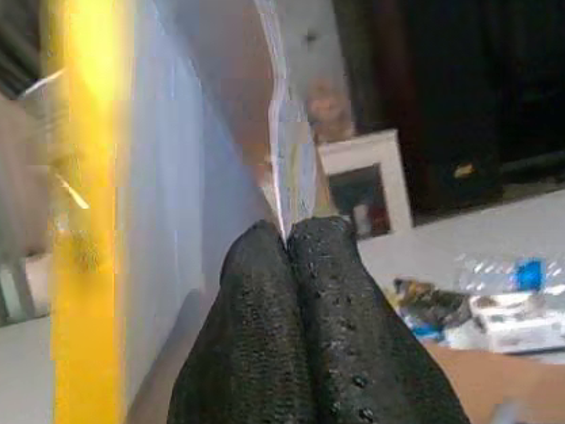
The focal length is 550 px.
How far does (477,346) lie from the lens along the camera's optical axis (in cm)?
49.2

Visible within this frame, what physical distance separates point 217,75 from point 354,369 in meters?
0.09

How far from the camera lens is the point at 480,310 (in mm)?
545

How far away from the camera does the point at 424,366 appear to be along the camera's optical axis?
0.06 m

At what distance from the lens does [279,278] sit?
0.07 metres

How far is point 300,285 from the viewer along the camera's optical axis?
7.5cm

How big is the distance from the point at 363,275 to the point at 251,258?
0.051 feet

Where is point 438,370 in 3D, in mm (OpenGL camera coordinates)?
(18, -19, -65)

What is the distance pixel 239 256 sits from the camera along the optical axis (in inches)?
3.10

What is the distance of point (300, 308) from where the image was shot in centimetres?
7.1

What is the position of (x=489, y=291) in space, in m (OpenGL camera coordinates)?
(0.209, -0.081, -0.568)

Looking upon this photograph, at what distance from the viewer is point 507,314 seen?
0.53m

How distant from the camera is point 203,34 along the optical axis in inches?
4.80

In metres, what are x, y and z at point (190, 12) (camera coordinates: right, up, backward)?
(-0.020, 0.043, -0.118)
